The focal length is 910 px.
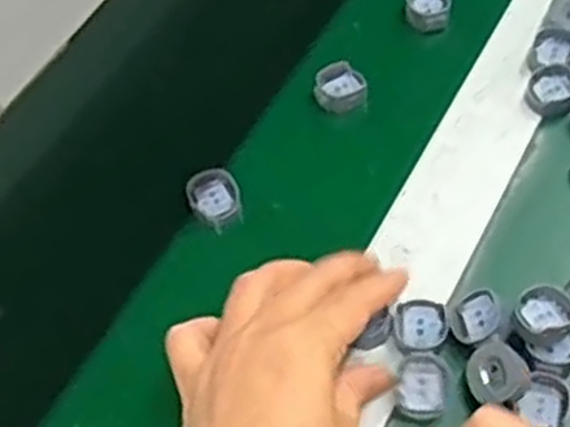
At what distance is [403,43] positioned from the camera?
0.560 meters

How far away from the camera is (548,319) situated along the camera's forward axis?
0.406m

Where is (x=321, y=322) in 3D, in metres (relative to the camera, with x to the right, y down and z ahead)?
(0.015, 0.044, 0.363)

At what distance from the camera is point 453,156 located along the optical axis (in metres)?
0.485

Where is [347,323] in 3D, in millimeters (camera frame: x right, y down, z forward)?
(26, 45, 372)

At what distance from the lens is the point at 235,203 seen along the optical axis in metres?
0.491

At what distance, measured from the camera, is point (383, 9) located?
0.564 meters

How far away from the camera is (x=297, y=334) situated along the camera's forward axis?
1.162 ft

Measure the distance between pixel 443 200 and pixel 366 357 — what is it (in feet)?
0.316

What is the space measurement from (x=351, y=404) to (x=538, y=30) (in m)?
0.262

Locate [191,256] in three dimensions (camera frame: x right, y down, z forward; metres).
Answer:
(-0.049, 0.024, 0.501)

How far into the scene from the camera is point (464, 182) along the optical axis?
0.473 meters

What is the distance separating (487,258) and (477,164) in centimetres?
6.1

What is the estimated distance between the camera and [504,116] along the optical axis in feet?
1.631

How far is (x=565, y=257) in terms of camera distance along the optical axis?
447 millimetres
